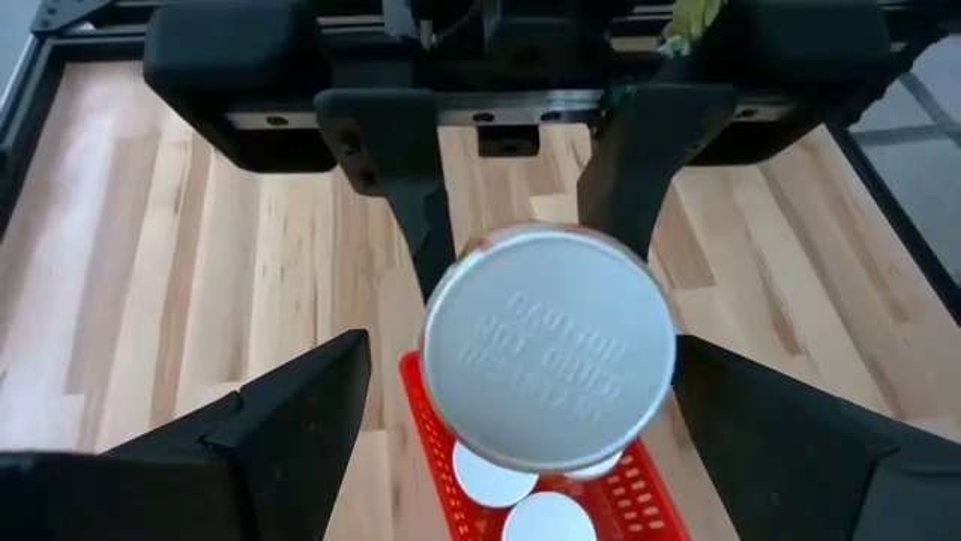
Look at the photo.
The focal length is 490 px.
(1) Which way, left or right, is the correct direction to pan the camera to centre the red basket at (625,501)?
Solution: Right.
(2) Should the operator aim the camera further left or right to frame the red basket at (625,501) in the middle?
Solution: Right.
